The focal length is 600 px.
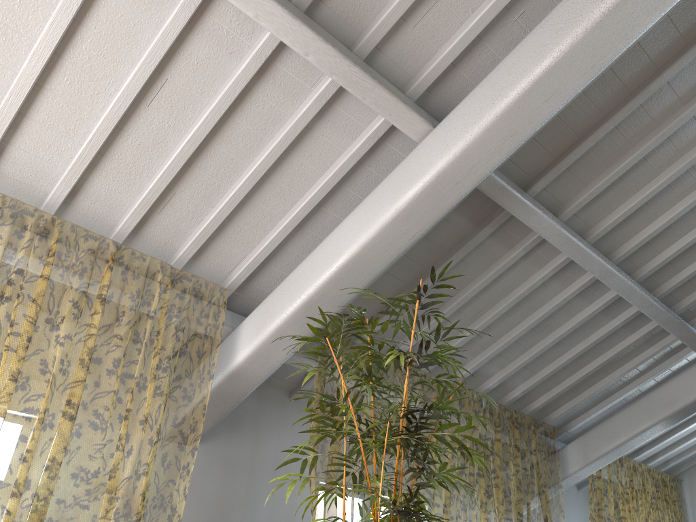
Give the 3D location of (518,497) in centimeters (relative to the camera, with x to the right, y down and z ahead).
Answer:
(378, 524, 1338)

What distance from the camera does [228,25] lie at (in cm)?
309

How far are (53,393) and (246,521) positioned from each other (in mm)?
4446

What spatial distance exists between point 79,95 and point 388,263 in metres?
1.95

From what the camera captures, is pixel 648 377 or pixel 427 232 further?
pixel 648 377

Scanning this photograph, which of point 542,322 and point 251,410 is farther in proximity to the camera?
point 542,322

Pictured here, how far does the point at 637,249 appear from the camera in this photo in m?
5.06

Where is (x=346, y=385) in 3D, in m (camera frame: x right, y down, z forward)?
(-0.02, 1.95, 9.47)

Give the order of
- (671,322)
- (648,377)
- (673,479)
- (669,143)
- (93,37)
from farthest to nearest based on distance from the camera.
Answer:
(673,479), (648,377), (671,322), (669,143), (93,37)

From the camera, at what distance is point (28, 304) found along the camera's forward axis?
9.94 m

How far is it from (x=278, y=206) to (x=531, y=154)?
1752mm

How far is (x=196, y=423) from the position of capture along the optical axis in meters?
9.18

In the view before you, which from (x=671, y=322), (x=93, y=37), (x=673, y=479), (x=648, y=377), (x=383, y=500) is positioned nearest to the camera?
(x=383, y=500)

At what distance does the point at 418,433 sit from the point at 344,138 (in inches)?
71.5

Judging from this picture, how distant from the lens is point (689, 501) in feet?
27.9

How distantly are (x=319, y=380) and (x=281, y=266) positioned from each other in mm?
1284

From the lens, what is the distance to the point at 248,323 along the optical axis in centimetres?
413

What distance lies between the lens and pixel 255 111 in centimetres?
345

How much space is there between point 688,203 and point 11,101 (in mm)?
4681

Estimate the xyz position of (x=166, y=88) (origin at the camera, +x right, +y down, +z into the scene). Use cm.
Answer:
(-98, -93, 325)

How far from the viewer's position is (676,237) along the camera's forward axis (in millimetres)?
5063

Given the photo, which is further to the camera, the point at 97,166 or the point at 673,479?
the point at 673,479

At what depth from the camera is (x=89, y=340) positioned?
15.9 m
